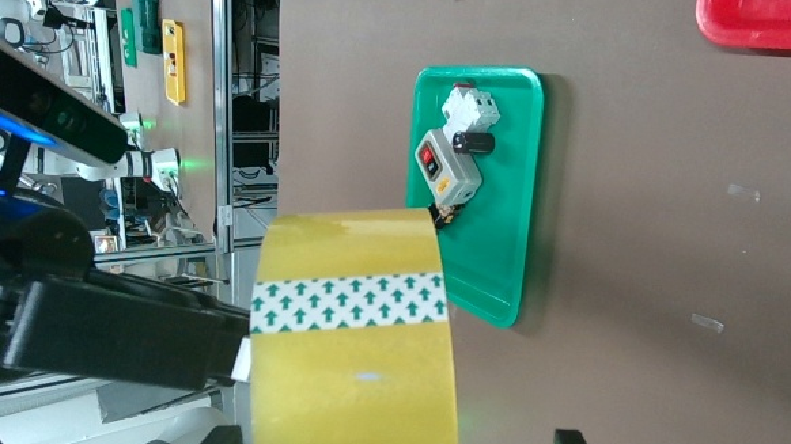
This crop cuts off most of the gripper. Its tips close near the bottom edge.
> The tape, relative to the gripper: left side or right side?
Left.
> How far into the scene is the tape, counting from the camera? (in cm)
Around 13.3 centimetres.
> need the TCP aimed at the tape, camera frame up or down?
Up.
